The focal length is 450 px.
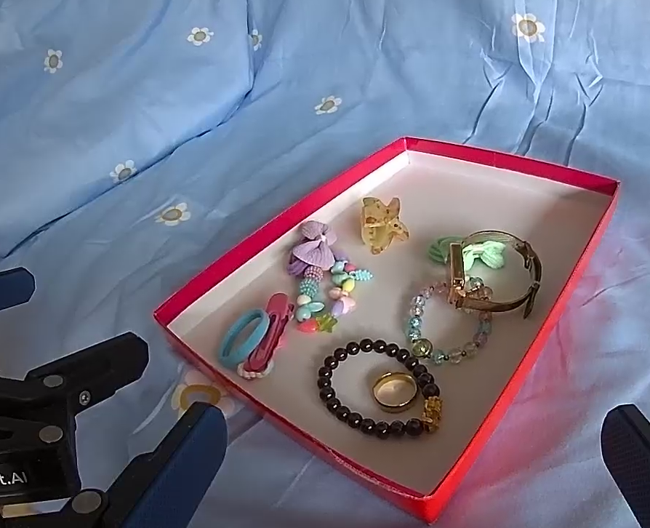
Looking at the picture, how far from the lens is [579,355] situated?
0.203 meters

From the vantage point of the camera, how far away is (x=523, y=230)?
308mm

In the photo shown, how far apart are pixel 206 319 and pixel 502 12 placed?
0.529m

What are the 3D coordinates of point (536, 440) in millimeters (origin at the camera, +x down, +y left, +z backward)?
(79, -91, -170)

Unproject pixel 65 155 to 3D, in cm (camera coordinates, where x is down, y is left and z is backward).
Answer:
(-17.2, 42.7, -62.2)

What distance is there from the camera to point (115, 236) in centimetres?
51.9

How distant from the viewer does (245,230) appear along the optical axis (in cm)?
43.7

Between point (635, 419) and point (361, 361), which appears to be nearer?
point (635, 419)

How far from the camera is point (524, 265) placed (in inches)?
10.44

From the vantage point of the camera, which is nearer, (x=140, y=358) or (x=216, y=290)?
(x=140, y=358)

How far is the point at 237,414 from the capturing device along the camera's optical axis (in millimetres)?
232

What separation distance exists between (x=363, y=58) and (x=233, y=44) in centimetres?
31.2

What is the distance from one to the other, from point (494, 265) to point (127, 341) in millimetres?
225

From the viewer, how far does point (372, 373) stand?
234mm

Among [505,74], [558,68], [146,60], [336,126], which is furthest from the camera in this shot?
[146,60]

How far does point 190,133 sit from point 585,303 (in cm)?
71.2

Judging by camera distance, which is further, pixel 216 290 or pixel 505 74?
pixel 505 74

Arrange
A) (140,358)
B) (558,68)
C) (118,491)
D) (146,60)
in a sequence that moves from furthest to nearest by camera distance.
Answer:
(146,60)
(558,68)
(140,358)
(118,491)

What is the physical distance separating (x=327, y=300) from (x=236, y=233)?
179 millimetres

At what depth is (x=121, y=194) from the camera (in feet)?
2.089

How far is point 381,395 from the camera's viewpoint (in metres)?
0.220

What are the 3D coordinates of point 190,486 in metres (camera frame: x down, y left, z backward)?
(0.048, 0.032, -0.087)

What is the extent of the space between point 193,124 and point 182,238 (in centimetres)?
38.4
